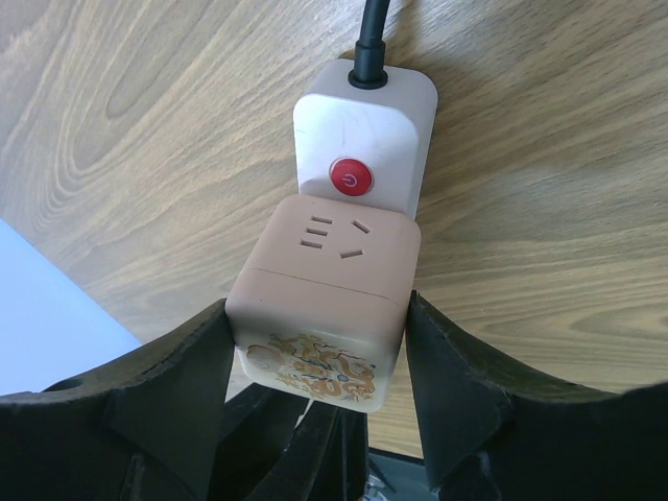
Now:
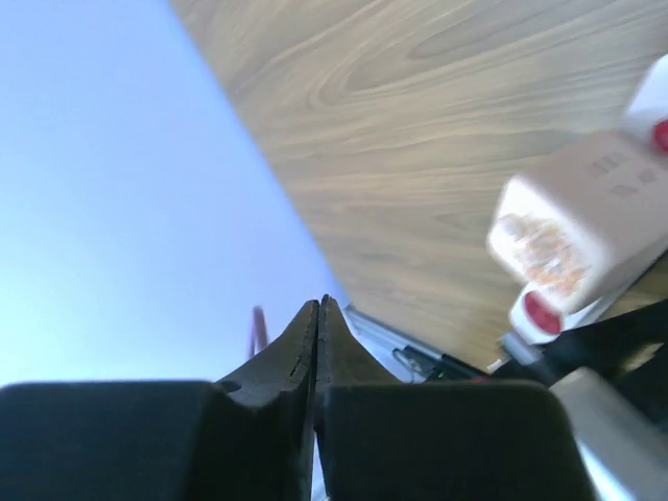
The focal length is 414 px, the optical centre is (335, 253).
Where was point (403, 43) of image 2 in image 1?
[96, 103]
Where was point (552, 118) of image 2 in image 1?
[252, 150]
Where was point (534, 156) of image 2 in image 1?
[260, 196]
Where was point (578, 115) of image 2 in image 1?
[269, 141]
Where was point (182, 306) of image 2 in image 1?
out of view
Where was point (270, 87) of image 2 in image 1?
[16, 184]
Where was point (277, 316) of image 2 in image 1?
hidden
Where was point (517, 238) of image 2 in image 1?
moved
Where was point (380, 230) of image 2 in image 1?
[187, 316]
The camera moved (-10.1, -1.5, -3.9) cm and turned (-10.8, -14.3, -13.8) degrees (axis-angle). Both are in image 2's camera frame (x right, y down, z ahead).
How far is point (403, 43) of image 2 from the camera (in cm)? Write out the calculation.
In image 1: (96, 103)
Lens distortion: small
With the camera's turn undone = (96, 103) rotated by (10.8, 14.3, 13.8) degrees = (252, -15)
Shift in x = 252 − 403 = -151 px
Pixels from centre = 252 − 335 = -83 px
Depth = (focal length × move right − pixels from centre × move ahead) / shift = (414 × (-10.1) − (-83) × (-3.9)) / (-151) = (-4181.4 − 323.7) / (-151) = -4505.1 / (-151) = 29.8 cm
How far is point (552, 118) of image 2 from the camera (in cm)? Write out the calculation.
In image 1: (252, 150)
Lens distortion: small
With the camera's turn undone = (252, 150) rotated by (10.8, 14.3, 13.8) degrees = (392, 59)
Shift in x = 392 − 552 = -160 px
Pixels from centre = 392 − 335 = 57 px
Depth = (focal length × move right − pixels from centre × move ahead) / shift = (414 × (-10.1) − 57 × (-3.9)) / (-160) = (-4181.4 − (-222.3)) / (-160) = -3959.1 / (-160) = 24.7 cm
